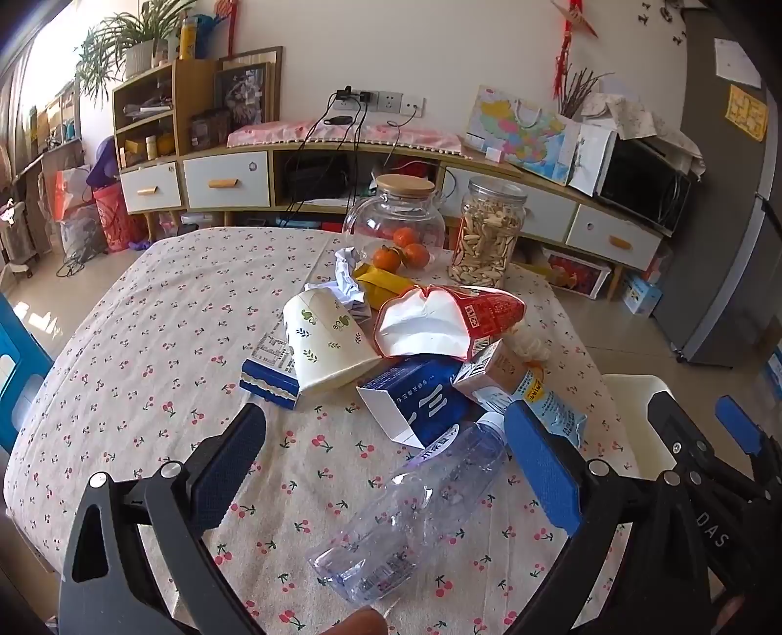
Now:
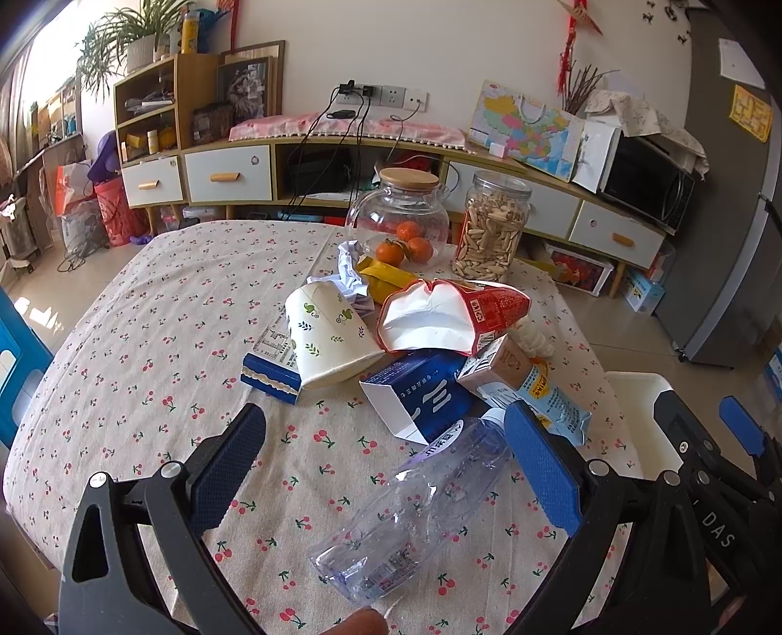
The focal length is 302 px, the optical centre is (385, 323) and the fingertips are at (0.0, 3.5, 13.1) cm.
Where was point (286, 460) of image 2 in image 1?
[285, 465]
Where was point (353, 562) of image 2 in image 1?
[351, 564]
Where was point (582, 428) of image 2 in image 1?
[577, 431]
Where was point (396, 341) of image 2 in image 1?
[393, 346]
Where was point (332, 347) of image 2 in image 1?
[329, 353]
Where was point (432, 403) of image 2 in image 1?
[428, 407]
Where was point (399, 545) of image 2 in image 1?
[396, 548]
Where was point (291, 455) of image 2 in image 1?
[289, 459]
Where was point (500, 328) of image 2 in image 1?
[495, 333]
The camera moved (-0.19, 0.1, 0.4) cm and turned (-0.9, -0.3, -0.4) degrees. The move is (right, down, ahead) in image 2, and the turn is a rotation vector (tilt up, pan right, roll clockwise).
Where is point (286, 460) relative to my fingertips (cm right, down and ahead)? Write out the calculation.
Match in image 1: (285, 465)
Lens distortion: too large to triangulate
Depth by eye ≈ 21.5 cm
Right of the camera ≈ -7.9 cm
Down from the camera ≈ 11.0 cm
From the fingertips = (right, down, depth) − fingertips = (-7.9, 11.0, 21.5) − (0.0, 3.5, 13.1) = (-7.9, 7.5, 8.4) cm
Would the fingertips close on that exact spot? no
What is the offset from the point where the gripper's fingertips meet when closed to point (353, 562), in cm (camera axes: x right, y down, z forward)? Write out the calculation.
Match in image 1: (351, 564)
Lens distortion: too large to triangulate
Depth by eye ≈ 14.7 cm
Right of the camera ≈ -2.1 cm
Down from the camera ≈ 15.3 cm
From the fingertips = (right, down, depth) − fingertips = (-2.1, 15.3, 14.7) − (0.0, 3.5, 13.1) = (-2.1, 11.8, 1.6) cm
Would the fingertips close on that exact spot? no
